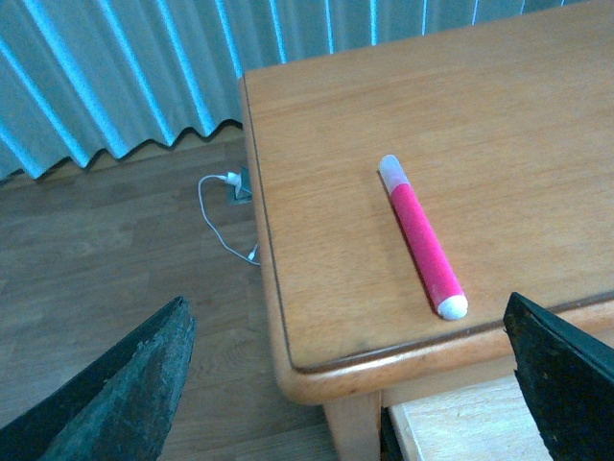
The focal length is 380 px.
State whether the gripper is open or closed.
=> It is open.
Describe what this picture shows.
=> A pink marker-like object with white ends lies on a brown wooden table, with dark gripper fingers at the lower edges, a wood-look floor with a white cable, and a blue curtain behind.
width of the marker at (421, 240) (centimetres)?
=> I'd say 1.7 cm.
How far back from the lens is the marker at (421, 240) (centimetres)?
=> Close to 22.0 cm.
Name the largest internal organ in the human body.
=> The liver
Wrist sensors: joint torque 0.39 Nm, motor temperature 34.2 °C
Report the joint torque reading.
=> The joint torque is 0.39 Nm.
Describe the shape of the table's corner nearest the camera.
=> The corner is rounded.
